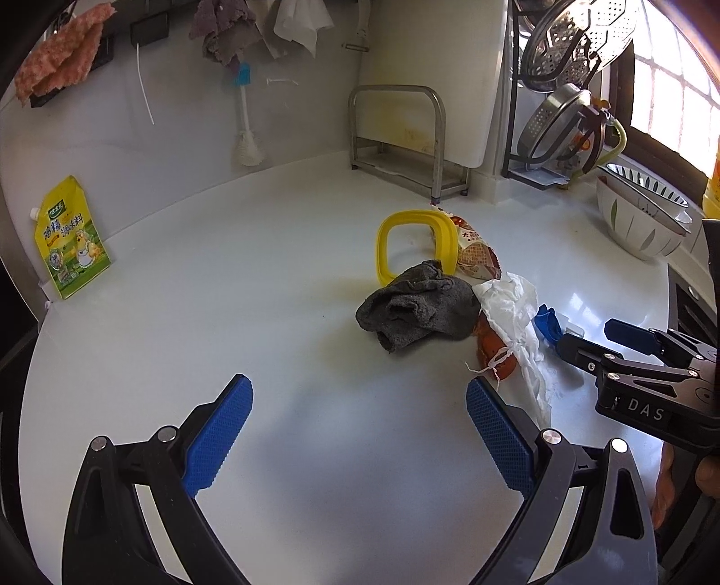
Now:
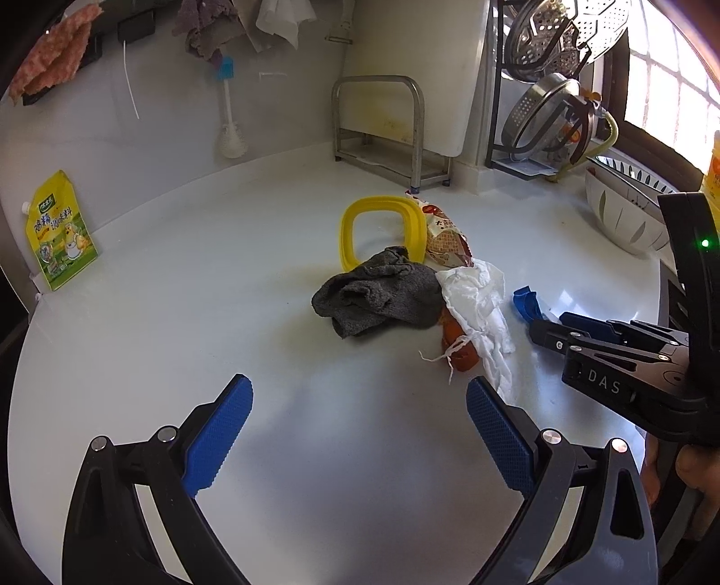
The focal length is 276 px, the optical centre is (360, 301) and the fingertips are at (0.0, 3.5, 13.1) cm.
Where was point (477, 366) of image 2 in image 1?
[514, 375]
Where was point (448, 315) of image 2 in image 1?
[486, 327]
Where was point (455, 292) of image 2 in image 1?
[494, 305]
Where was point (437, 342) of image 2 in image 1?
[473, 353]
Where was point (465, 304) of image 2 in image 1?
[504, 317]
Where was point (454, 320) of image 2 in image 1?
[493, 332]
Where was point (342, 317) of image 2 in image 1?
[390, 332]
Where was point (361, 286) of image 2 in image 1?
[408, 301]
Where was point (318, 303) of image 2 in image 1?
[362, 317]
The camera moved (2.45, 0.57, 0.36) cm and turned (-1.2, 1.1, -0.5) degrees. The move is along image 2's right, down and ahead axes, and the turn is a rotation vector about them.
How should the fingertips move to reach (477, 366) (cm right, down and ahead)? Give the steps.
Match in image 1: (514, 375)
Lens distortion: too large to triangulate
Depth ≈ 17.1 cm
Right of the camera ≈ 7.9 cm
Down from the camera ≈ 4.4 cm
From the fingertips = (right, down, depth) - fingertips = (7.9, 4.4, 17.1) - (0.0, 3.5, 13.1) = (7.9, 0.9, 4.0) cm
Would the fingertips close on that exact spot? no
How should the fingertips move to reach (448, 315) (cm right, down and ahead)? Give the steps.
Match in image 1: (486, 327)
Lens distortion: too large to triangulate
Depth ≈ 17.6 cm
Right of the camera ≈ 5.9 cm
Down from the camera ≈ 1.0 cm
From the fingertips = (right, down, depth) - fingertips = (5.9, 1.0, 17.6) - (0.0, 3.5, 13.1) = (5.9, -2.5, 4.5) cm
Would the fingertips close on that exact spot? no
